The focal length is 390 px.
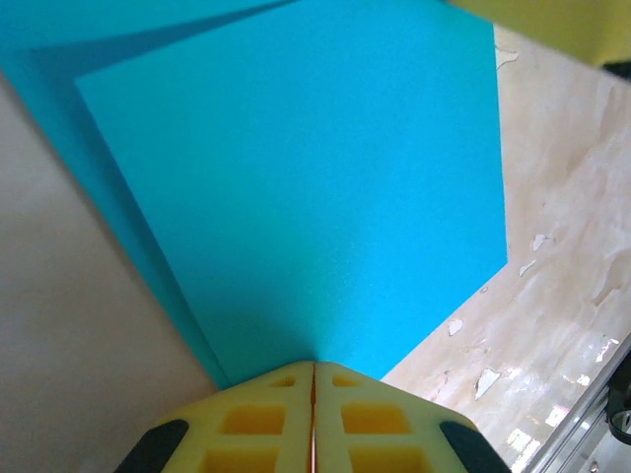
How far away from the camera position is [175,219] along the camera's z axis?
0.211ft

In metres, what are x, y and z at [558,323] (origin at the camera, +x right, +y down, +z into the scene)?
(0.113, 0.038, 0.174)

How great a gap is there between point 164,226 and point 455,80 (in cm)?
7.4

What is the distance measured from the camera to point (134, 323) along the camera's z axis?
6.6cm

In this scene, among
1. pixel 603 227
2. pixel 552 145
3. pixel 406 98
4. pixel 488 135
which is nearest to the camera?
pixel 406 98

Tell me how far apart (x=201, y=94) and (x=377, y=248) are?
0.174 ft

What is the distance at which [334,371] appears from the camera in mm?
84

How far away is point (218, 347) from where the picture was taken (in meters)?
0.08

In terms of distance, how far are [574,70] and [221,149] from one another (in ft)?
0.39

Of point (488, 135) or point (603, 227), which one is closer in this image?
point (488, 135)

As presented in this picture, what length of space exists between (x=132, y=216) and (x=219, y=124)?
20 mm

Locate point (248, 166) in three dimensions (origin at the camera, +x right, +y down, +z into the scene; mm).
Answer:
(-11, -13, 69)

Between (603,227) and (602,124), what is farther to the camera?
(603,227)

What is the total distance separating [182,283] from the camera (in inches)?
2.70

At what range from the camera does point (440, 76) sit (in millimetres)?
88

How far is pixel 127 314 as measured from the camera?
0.214 feet

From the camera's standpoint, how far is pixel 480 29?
0.09 m
